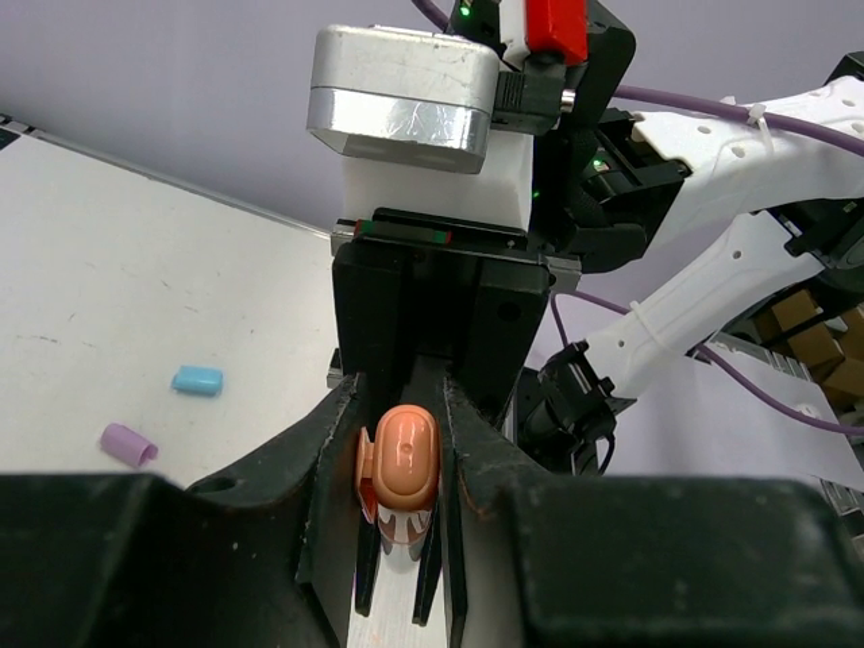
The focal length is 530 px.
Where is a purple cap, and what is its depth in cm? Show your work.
Pixel: (122, 442)
Opposite edges: (103, 432), (152, 459)
Size in pixels = sqrt((152 - 103)^2 + (459 - 432)^2) = 56 px
Real size: about 4.6 cm
Distance = focal length * real size / size in pixels = 530 * 4.6 / 56 = 43.5 cm
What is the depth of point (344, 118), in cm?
11.6
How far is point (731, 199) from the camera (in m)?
0.304
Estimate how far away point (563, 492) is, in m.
0.034
